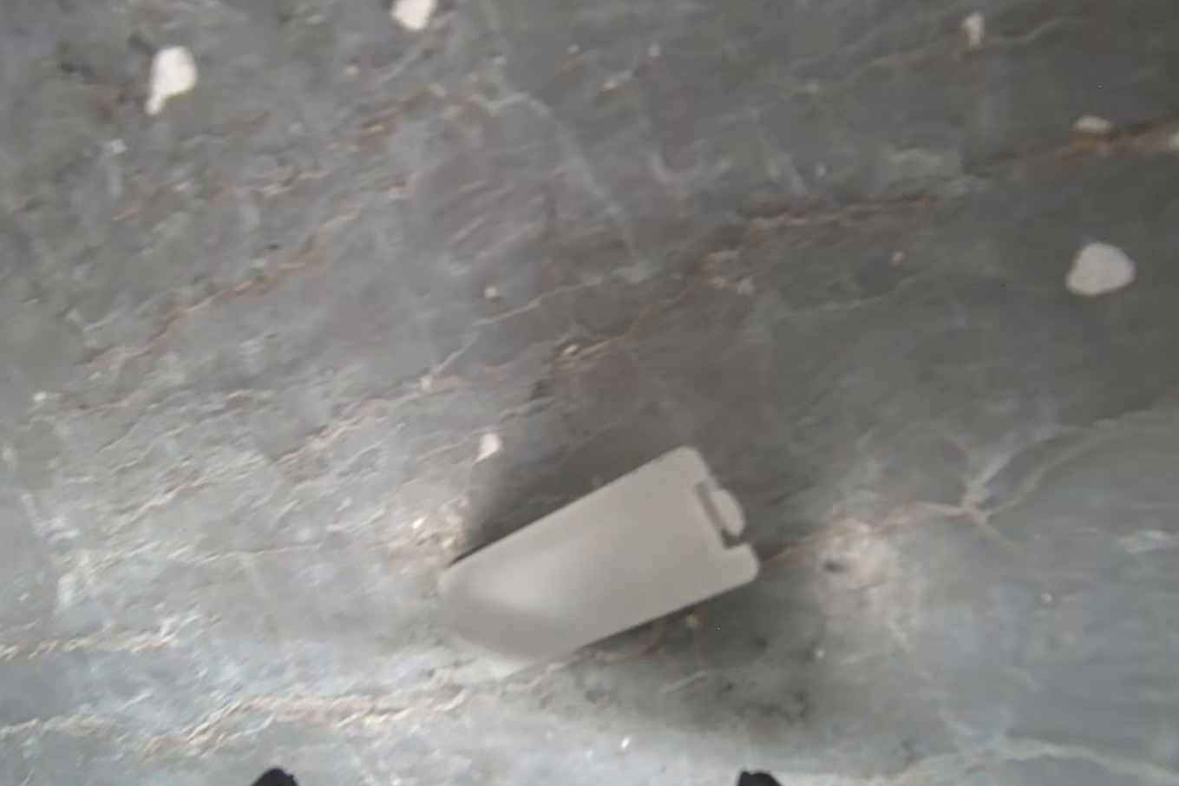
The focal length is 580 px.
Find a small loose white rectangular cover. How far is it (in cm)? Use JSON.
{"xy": [601, 556], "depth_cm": 10.8}
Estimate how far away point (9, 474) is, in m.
0.15
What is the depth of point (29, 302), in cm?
13.5
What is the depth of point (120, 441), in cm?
13.9
